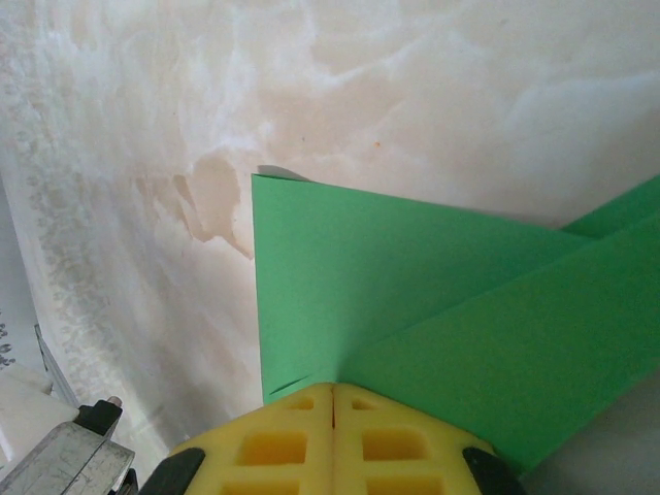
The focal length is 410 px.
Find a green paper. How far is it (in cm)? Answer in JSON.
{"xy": [519, 365], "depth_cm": 6.1}
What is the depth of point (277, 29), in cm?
8.2
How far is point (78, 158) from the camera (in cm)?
21.3
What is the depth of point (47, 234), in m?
0.338
